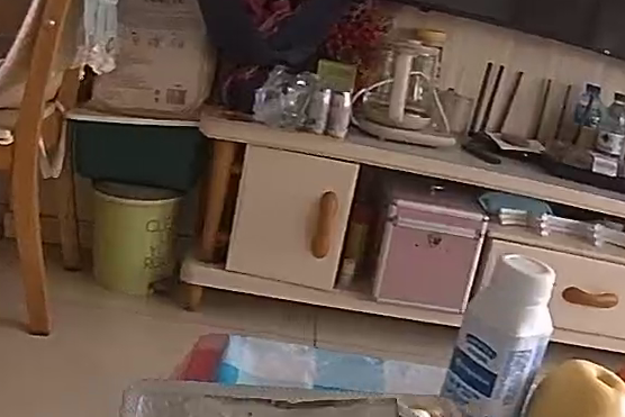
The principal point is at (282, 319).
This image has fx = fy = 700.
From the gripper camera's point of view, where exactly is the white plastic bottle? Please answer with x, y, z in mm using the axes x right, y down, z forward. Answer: (131, 19, 422)
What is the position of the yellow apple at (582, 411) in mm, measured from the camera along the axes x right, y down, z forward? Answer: (190, 66, 423)
